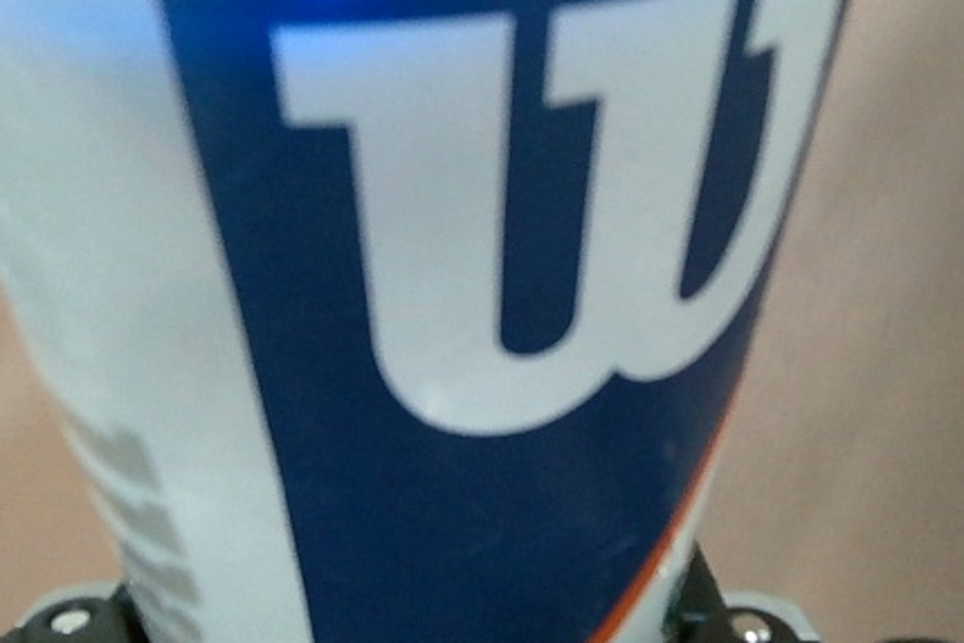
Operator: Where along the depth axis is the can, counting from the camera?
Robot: 0.040m or so.
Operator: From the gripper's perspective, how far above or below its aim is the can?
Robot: Roughly 0.082m up.
